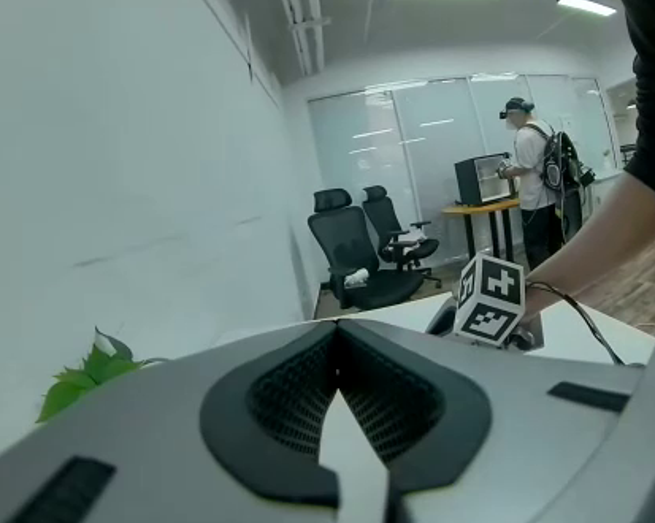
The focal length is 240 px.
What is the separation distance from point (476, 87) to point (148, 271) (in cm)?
381.3

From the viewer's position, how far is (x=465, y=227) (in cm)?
273.7

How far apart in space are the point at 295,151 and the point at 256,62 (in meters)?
1.26

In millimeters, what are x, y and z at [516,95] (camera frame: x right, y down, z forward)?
(2725, -2199, 2308)

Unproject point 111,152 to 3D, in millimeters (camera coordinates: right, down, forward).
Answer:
(-457, -202, 365)

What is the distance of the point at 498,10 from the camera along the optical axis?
1819mm

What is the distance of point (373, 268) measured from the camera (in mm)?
1977

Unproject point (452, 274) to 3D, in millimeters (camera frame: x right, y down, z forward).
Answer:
(1479, 202, 2691)

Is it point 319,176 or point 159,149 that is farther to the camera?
point 319,176

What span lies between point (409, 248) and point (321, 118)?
1.88 m

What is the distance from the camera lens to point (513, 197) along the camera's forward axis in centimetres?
210.8

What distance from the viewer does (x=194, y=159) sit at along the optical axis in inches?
26.88

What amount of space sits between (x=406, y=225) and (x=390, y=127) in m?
1.26

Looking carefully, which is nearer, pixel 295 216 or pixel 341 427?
pixel 341 427

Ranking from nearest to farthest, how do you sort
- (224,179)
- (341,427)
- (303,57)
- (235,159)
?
(341,427) < (224,179) < (235,159) < (303,57)

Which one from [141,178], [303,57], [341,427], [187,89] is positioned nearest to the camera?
[341,427]

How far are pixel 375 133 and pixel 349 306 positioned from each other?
2.12 meters

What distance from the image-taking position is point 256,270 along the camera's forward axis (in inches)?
43.99

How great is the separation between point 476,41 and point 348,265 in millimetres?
3535

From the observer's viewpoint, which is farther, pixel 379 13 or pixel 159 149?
pixel 379 13

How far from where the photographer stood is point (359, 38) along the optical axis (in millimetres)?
2184

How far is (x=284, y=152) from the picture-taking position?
7.113ft

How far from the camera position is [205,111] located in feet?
2.46
